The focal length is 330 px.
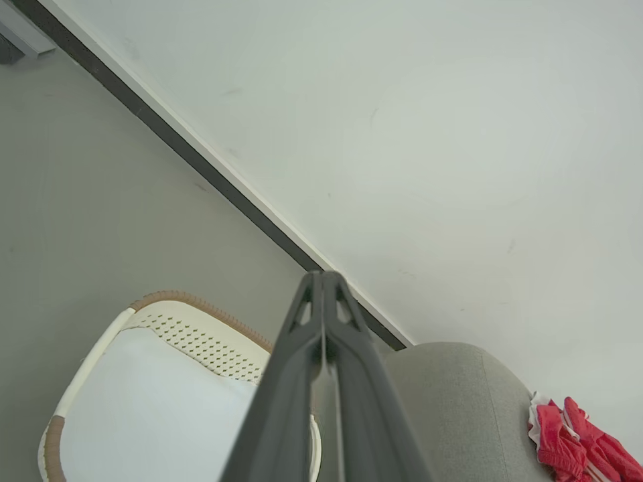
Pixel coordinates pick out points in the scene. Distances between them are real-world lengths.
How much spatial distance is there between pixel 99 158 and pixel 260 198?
0.316m

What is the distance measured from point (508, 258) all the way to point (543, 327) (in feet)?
0.895

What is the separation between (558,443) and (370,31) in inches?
27.90

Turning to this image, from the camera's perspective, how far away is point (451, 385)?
22.61 inches

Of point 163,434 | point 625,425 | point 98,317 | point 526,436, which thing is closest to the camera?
point 163,434

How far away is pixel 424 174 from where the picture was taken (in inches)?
26.10

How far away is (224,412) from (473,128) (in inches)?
24.79

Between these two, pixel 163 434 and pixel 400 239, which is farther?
pixel 400 239

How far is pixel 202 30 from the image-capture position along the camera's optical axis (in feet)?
1.861

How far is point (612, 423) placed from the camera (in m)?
1.079

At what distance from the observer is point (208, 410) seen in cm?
44.6

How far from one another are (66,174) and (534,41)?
0.767 m

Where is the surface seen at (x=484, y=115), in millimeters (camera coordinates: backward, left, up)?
(-582, -286, 221)

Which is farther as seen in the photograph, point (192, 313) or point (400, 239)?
point (400, 239)

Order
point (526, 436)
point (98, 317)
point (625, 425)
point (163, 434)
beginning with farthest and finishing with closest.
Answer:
point (625, 425) > point (526, 436) > point (98, 317) > point (163, 434)

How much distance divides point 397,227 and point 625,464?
1.827ft

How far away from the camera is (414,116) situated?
60.1 cm

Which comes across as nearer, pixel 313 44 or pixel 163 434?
pixel 163 434

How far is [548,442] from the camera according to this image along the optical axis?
48.0cm

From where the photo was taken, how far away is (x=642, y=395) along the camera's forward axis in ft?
3.163

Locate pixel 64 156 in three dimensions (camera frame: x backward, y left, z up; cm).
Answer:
(-52.1, 42.3, 14.0)

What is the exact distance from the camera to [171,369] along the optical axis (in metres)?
0.436

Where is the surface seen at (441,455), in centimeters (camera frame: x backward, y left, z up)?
(-49.0, -18.7, -33.6)
